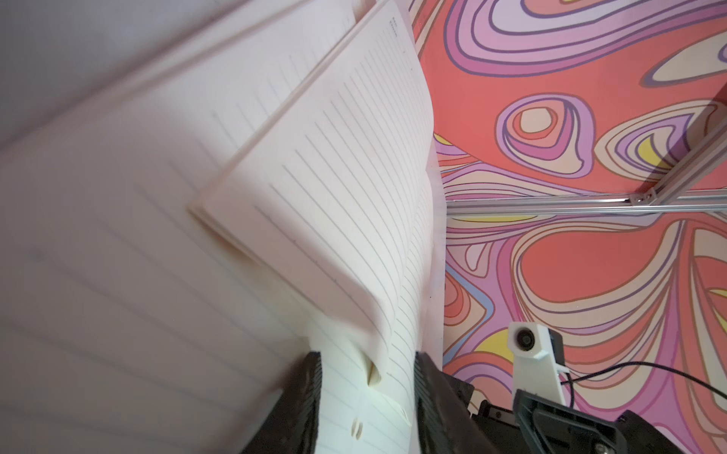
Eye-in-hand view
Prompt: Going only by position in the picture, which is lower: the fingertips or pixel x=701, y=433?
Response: pixel x=701, y=433

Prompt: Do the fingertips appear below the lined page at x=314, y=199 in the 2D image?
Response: yes

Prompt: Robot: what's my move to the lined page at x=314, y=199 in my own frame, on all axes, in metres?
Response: left by 0.018 meters; up by 0.054 meters; forward by 0.024 meters

